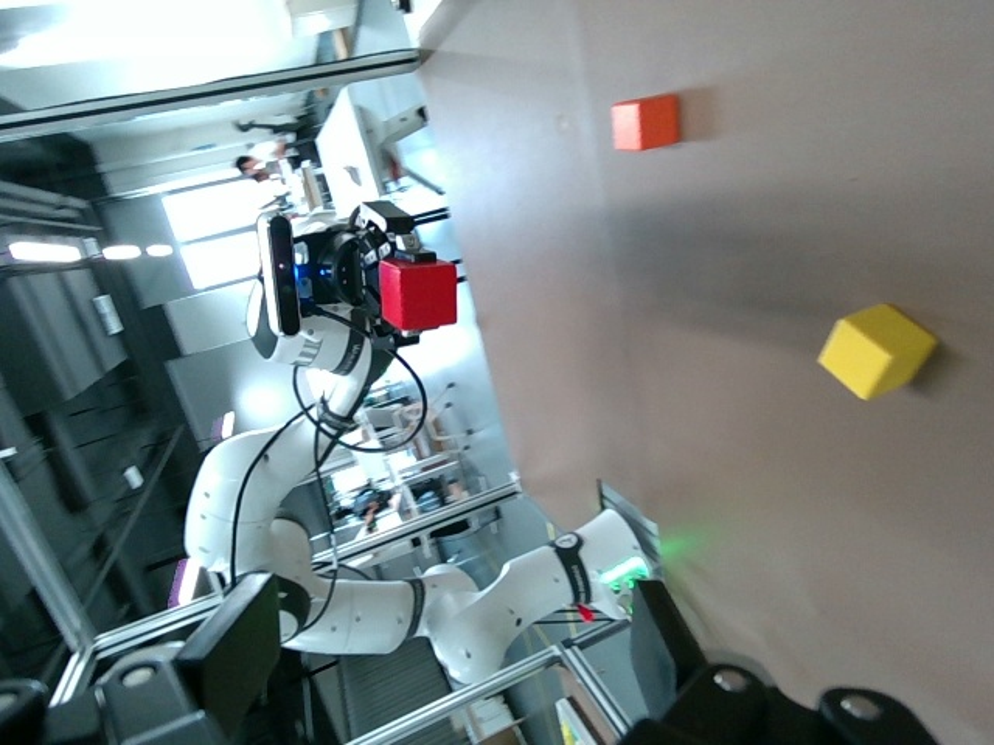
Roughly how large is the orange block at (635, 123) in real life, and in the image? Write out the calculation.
True size ~ 7.0 cm
Endpoints: (612, 125), (679, 120)
Apparent size = sqrt((679 - 612)**2 + (125 - 120)**2) = 67 px
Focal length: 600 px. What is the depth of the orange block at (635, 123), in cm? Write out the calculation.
Depth = focal length * true size / apparent size = 600 * 7.0 / 67 = 62.7 cm
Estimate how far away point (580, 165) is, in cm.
86.4
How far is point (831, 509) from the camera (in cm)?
60.3
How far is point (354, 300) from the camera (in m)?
0.570
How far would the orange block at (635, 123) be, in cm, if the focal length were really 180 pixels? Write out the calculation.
Depth = focal length * true size / apparent size = 180 * 7.0 / 67 = 18.8 cm
